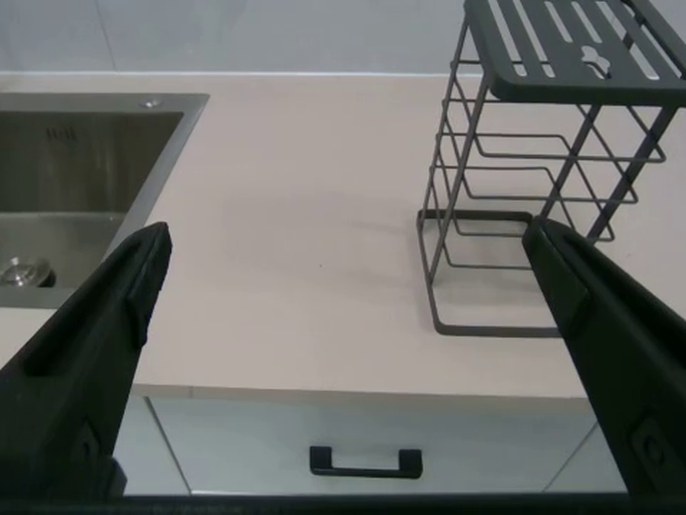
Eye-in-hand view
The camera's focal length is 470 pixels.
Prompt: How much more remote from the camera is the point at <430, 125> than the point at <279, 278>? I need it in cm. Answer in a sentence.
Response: The point at <430, 125> sits 22.5cm further back.

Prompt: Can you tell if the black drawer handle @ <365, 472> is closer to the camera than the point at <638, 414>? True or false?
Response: False.

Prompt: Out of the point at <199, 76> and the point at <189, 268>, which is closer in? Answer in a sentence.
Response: The point at <189, 268> is in front.

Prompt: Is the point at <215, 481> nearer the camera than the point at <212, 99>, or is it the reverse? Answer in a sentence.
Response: Pretty sure it's the point at <215, 481>.

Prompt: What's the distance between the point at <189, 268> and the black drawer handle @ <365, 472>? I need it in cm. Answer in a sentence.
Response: My estimate is 23.6cm.

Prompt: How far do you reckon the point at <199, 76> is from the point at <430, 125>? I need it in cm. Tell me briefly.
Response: Somewhere around 38.0cm.

